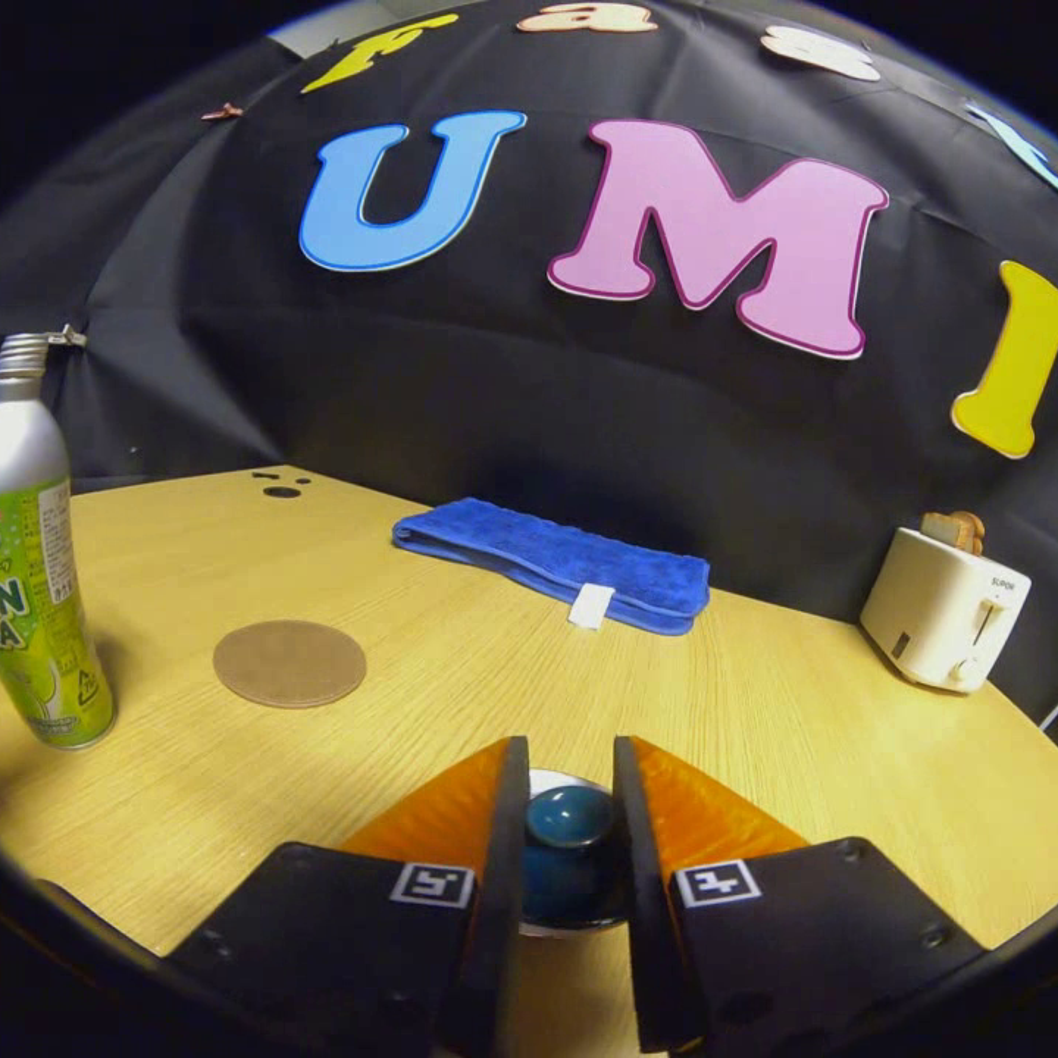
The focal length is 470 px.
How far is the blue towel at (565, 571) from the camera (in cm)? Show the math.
True span: about 36.4 cm
Edges: (393, 526), (705, 608)
Span in the image = sqrt((705 - 393)^2 + (608 - 526)^2) = 323 px
Distance from the camera = focal length * true span / span in the image = 470 * 36.4 / 323 = 53.0 cm
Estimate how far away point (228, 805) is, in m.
0.13
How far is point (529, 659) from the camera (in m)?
0.34
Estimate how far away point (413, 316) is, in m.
0.57
